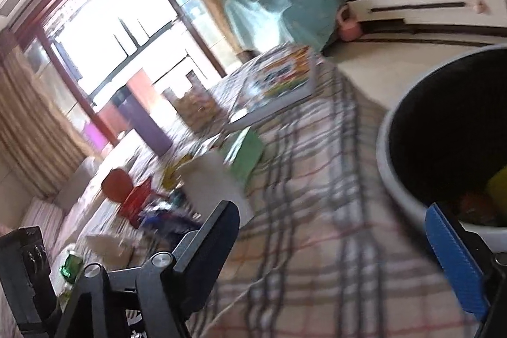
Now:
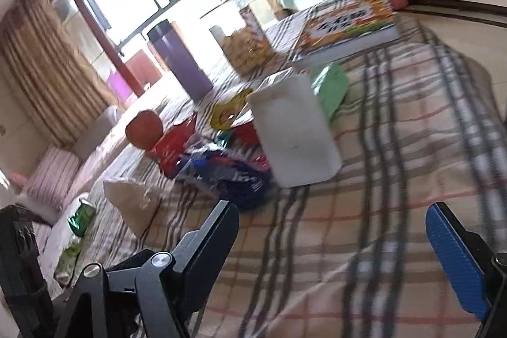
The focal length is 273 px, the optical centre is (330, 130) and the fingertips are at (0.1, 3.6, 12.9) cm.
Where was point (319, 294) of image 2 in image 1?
[230, 312]
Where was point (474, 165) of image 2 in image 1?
[336, 215]
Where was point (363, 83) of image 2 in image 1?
[275, 143]
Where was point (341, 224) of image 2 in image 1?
[249, 262]
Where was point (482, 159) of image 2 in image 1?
[342, 210]
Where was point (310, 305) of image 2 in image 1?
[225, 320]
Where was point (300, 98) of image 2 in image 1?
[211, 170]
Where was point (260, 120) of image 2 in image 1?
[187, 188]
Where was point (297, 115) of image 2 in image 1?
[209, 184]
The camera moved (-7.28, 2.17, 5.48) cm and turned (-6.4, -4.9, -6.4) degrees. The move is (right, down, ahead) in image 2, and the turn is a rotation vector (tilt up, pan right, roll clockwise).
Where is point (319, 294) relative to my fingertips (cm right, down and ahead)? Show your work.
Match in image 1: (230, 312)
Lens distortion: too large to triangulate
Depth ≈ 14.0 cm
Right of the camera ≈ -0.6 cm
Down from the camera ≈ 9.7 cm
From the fingertips = (right, down, depth) − fingertips = (-0.6, 9.7, 14.0) − (0.1, 3.6, 12.9) = (-0.7, 6.1, 1.1) cm
Would the fingertips close on that exact spot? no
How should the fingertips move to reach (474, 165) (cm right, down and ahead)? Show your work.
Match in image 1: (336, 215)
Lens distortion: too large to triangulate
Depth ≈ 14.9 cm
Right of the camera ≈ 8.9 cm
Down from the camera ≈ 2.1 cm
From the fingertips = (right, down, depth) − fingertips = (8.9, 2.1, 14.9) − (0.1, 3.6, 12.9) = (8.8, -1.5, 2.0) cm
Would the fingertips close on that exact spot? no
